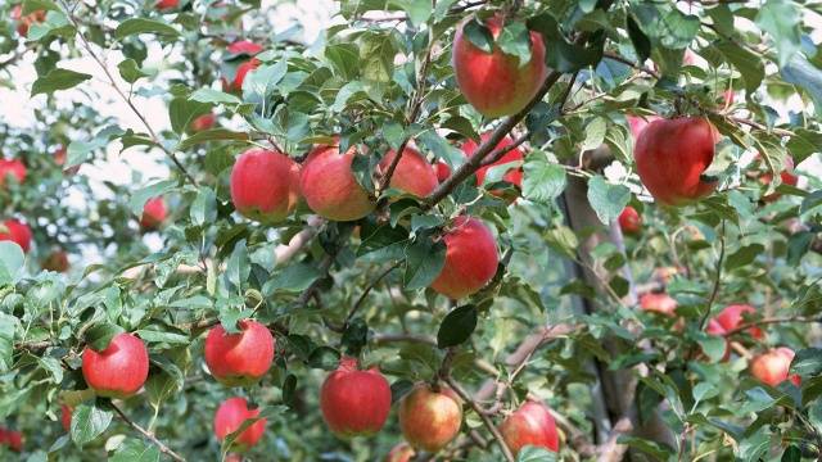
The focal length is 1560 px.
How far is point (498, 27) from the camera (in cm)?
133.3
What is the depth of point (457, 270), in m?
1.575
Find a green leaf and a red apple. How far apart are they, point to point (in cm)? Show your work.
Green leaf: pixel (144, 28), depth: about 177.9 cm
Red apple: pixel (497, 72), depth: about 134.7 cm
Offset in the image plane: about 39.0 cm
Depth offset = 177.9 - 134.7 = 43.2 cm
Total distance = sqrt(offset in the image plane^2 + depth offset^2) = sqrt(39.0^2 + 43.2^2) = 58.2 cm
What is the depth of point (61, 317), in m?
1.599
